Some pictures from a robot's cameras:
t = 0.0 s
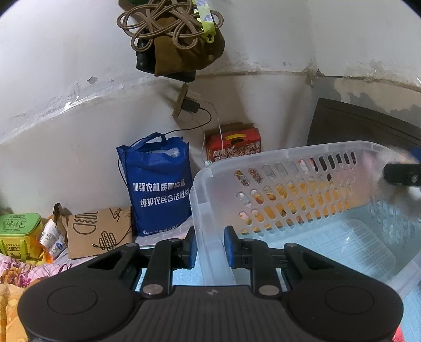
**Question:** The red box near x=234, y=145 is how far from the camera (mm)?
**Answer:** Roughly 853mm.

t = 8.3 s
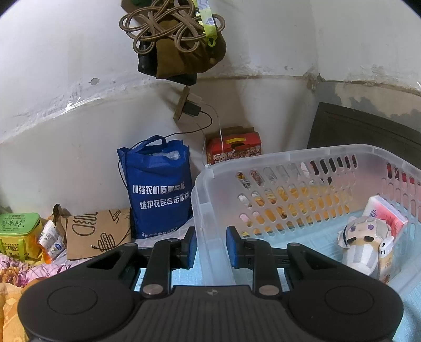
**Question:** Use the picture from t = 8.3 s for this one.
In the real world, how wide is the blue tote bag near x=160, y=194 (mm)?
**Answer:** The blue tote bag near x=160, y=194: about 244mm.

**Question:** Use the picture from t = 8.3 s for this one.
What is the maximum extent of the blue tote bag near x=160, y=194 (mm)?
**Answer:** My estimate is 378mm.

